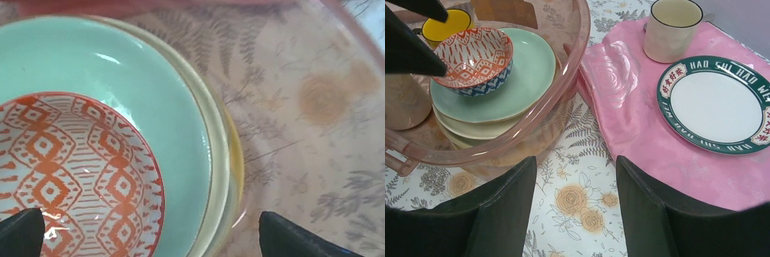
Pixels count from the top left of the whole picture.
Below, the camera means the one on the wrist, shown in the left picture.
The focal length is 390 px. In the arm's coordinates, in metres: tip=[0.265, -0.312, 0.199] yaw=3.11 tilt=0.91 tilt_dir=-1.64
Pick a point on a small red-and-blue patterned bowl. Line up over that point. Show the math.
Small red-and-blue patterned bowl: pixel (53, 205)
Spot straight below the gripper: (145, 210)
Offset right in the picture ≈ -0.058 m
Offset up in the picture ≈ 0.000 m
Picture right, in the arm's axes = (cos(yaw), sin(yaw)) = (cos(3.11), sin(3.11)) = (-1.000, 0.032)
Picture up, in the arm's axes = (-sin(yaw), cos(yaw)) = (-0.032, -1.000)
Move = offset right × picture right + offset up × picture up = -0.058 × (-1.000, 0.032) + 0.000 × (-0.032, -1.000) = (0.058, -0.002) m
New position = tip + move = (0.265, -0.312) + (0.058, -0.002) = (0.323, -0.314) m
Length of the move = √(0.058² + (-0.002)²) = 0.058 m
Lined up before the move (within 0.02 m)? 0.058 ≥ 0.02, so no
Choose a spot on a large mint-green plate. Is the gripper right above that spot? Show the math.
Large mint-green plate: pixel (142, 83)
Spot straight below the gripper: (145, 210)
Offset right in the picture ≈ -0.002 m
Offset up in the picture ≈ 0.080 m
Picture right, in the arm's axes = (cos(yaw), sin(yaw)) = (cos(3.11), sin(3.11)) = (-1.000, 0.032)
Picture up, in the arm's axes = (-sin(yaw), cos(yaw)) = (-0.032, -1.000)
Move = offset right × picture right + offset up × picture up = -0.002 × (-1.000, 0.032) + 0.080 × (-0.032, -1.000) = (-0.001, -0.080) m
New position = tip + move = (0.265, -0.312) + (-0.001, -0.080) = (0.264, -0.392) m
Length of the move = √((-0.001)² + (-0.080)²) = 0.080 m
Lined up (within 0.02 m)? 0.080 ≥ 0.02, so no
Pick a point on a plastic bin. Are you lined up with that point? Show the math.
Plastic bin: pixel (382, 131)
Spot straight below the gripper: (145, 210)
Offset right in the picture ≈ 0.208 m
Offset up in the picture ≈ 0.062 m
Picture right, in the arm's axes = (cos(yaw), sin(yaw)) = (cos(3.11), sin(3.11)) = (-1.000, 0.032)
Picture up, in the arm's axes = (-sin(yaw), cos(yaw)) = (-0.032, -1.000)
Move = offset right × picture right + offset up × picture up = 0.208 × (-1.000, 0.032) + 0.062 × (-0.032, -1.000) = (-0.210, -0.055) m
New position = tip + move = (0.265, -0.312) + (-0.210, -0.055) = (0.055, -0.367) m
Length of the move = √((-0.210)² + (-0.055)²) = 0.217 m
Lined up (within 0.02 m)? 0.217 ≥ 0.02, so no
